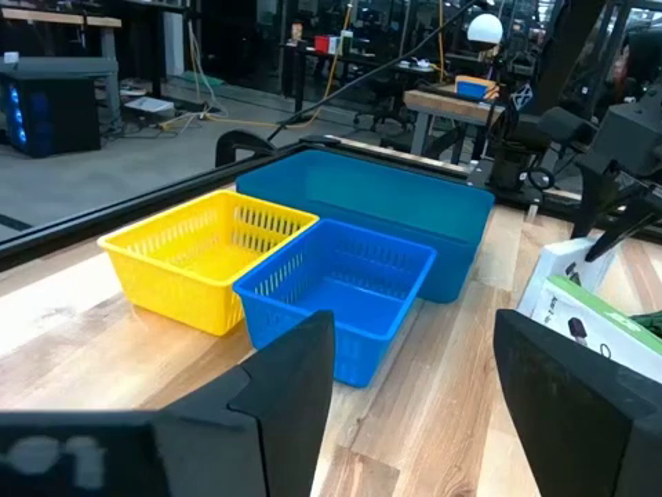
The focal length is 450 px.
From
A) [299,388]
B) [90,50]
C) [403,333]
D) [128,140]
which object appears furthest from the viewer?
[128,140]

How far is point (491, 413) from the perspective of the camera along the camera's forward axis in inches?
11.65

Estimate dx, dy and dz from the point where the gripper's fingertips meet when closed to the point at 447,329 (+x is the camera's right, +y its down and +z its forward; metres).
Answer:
(0.081, 0.051, 0.275)

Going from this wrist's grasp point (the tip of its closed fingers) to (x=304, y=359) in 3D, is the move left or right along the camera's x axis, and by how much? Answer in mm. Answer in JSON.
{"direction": "left", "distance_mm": 26}

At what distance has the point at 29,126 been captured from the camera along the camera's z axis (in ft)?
9.468

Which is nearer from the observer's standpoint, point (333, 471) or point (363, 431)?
point (333, 471)

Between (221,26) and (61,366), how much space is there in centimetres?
472.6

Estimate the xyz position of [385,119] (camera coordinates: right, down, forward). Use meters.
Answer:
(0.559, -1.303, 4.499)

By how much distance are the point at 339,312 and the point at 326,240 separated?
0.237 feet

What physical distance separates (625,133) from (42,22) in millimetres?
3527

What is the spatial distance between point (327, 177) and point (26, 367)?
0.401 m

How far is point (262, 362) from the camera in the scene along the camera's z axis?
0.255ft

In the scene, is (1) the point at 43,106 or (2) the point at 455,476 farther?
(1) the point at 43,106

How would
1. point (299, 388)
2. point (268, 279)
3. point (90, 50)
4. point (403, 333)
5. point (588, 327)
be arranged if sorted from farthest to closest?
point (90, 50) → point (403, 333) → point (268, 279) → point (588, 327) → point (299, 388)

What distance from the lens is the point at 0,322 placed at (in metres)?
0.338

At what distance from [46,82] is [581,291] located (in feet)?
10.898

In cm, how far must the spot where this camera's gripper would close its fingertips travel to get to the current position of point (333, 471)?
17.6

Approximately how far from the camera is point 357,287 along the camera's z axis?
1.393 ft

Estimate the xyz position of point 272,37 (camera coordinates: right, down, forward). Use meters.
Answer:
(-0.552, -2.025, 4.388)

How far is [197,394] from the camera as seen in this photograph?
0.068 metres

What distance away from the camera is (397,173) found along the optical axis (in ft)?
1.865

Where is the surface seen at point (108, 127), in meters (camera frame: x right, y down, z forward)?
(-1.662, -0.908, 3.546)

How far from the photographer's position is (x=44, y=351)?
1.032ft

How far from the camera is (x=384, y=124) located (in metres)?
4.581

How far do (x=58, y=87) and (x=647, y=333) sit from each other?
3.392 meters

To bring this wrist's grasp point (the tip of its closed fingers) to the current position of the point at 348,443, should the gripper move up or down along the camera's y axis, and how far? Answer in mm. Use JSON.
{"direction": "down", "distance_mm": 96}
